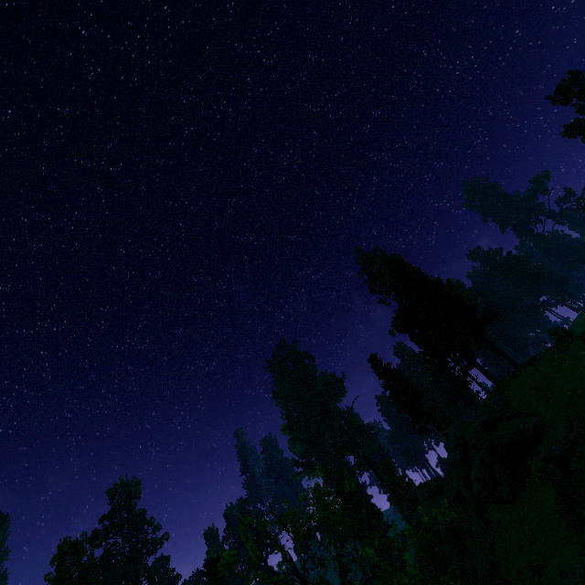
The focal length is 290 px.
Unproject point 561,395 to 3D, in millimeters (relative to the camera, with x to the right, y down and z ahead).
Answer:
(15688, 5993, 17047)

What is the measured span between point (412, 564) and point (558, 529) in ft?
242

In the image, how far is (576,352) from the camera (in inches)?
709

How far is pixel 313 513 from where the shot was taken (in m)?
7.77

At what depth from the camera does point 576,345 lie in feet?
60.8

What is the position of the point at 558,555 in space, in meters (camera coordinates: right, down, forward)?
(13.44, 13.26, 14.76)

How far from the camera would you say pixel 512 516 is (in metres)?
18.9

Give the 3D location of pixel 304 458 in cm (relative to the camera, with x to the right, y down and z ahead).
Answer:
(329, 4417, 7788)

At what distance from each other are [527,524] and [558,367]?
943 cm

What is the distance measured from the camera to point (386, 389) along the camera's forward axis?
4191 centimetres

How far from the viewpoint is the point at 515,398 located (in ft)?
66.7

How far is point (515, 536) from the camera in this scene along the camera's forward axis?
61.0 feet

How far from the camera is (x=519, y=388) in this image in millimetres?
20328

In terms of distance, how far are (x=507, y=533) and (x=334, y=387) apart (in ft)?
171

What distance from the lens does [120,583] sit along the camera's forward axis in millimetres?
65562
